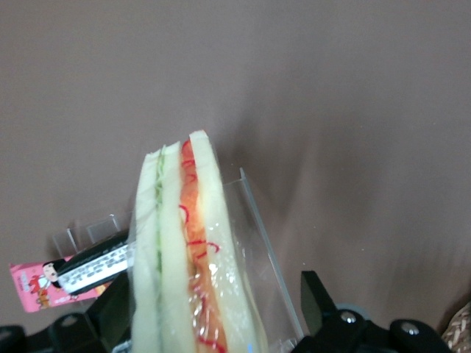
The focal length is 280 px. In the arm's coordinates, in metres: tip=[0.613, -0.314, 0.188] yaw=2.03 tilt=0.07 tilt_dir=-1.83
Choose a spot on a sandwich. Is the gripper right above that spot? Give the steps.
Sandwich: pixel (193, 265)
Going straight down, the gripper lands at: (220, 274)
Gap right in the picture ≈ -0.010 m
Gap up in the picture ≈ 0.013 m
Picture right, in the arm's axes = (cos(yaw), sin(yaw)) = (cos(2.03), sin(2.03)) = (-0.443, 0.896)
Picture up, in the arm's axes = (-sin(yaw), cos(yaw)) = (-0.896, -0.443)
Move = gap right × picture right + gap up × picture up = -0.010 × (-0.443, 0.896) + 0.013 × (-0.896, -0.443) = (-0.007, -0.015) m
Target = tip + move = (0.613, -0.314) + (-0.007, -0.015) = (0.606, -0.329) m
Distance to move = √((-0.007)² + (-0.015)²) = 0.017 m
Lined up (within 0.02 m)? 0.017 < 0.02, so yes
